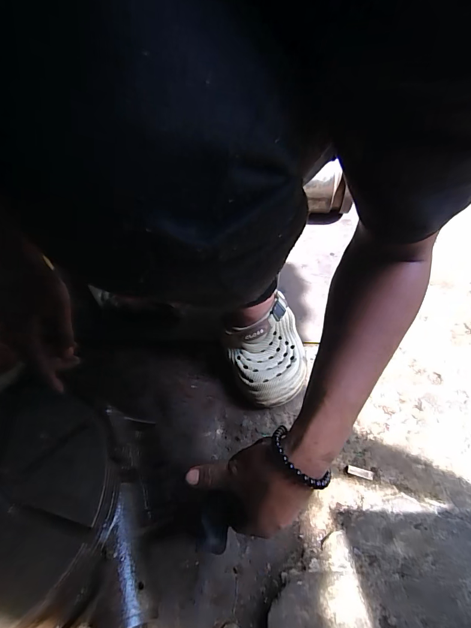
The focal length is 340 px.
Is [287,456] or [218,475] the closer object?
[287,456]

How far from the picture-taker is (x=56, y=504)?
353 millimetres

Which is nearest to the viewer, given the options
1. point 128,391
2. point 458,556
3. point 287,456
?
point 287,456

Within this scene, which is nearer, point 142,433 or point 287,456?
point 287,456

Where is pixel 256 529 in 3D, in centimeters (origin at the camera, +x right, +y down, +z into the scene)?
(1.9, 19.6, 30.6)

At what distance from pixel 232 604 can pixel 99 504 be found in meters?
0.192

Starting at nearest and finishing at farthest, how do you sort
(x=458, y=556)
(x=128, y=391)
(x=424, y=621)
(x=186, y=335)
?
(x=424, y=621) < (x=458, y=556) < (x=128, y=391) < (x=186, y=335)

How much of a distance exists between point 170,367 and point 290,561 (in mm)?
330

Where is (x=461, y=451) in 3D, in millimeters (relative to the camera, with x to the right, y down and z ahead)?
(311, 190, 464)

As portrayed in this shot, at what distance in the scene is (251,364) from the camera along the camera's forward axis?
51.9 centimetres

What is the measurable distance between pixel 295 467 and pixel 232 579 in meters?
0.223

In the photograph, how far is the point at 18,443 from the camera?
394 millimetres

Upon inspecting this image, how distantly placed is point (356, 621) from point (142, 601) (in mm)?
220

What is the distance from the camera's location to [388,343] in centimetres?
29.3

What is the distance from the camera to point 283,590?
366mm

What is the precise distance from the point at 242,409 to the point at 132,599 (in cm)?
25.6

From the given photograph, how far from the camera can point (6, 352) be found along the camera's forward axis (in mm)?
537

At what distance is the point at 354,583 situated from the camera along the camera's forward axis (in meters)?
0.368

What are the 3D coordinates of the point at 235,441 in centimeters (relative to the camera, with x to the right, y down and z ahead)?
(0.0, 18.7, 49.3)

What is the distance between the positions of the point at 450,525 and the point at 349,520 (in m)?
0.117

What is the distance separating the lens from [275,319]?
0.507 meters

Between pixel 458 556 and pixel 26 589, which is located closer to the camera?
pixel 26 589

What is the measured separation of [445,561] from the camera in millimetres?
376
